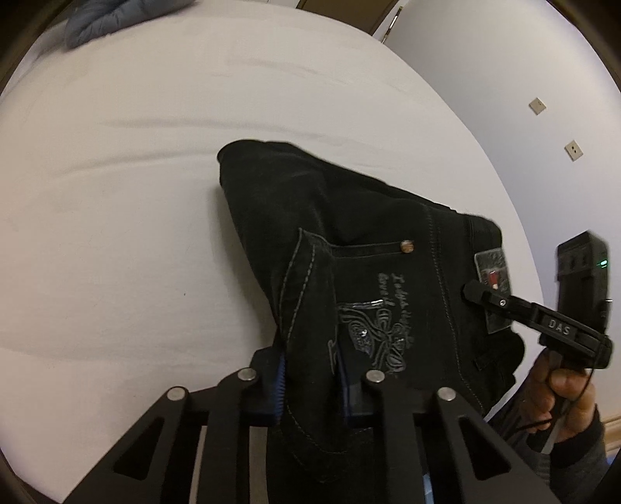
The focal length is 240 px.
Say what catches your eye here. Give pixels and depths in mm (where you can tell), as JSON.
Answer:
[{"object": "white bed sheet", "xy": [136, 194]}, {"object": "black folded pants", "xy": [349, 240], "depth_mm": 171}, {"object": "wall", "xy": [524, 97]}]

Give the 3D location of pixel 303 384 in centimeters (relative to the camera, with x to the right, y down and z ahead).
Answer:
(-0.4, 5.1, 9.3)

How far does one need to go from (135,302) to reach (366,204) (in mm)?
182

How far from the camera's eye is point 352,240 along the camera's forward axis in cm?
17.2

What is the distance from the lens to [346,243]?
171 millimetres

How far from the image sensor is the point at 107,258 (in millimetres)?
116

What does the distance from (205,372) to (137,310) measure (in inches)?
2.24

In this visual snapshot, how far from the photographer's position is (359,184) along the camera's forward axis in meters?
0.190

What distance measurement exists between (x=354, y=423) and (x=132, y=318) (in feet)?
0.440

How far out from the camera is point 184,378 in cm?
11.3

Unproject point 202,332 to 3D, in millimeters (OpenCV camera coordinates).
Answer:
(-66, 41, 129)

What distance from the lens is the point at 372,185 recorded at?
0.195 meters

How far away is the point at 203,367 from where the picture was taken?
121mm

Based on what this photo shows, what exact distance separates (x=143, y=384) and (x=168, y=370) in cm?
2.0

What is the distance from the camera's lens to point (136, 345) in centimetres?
10.8
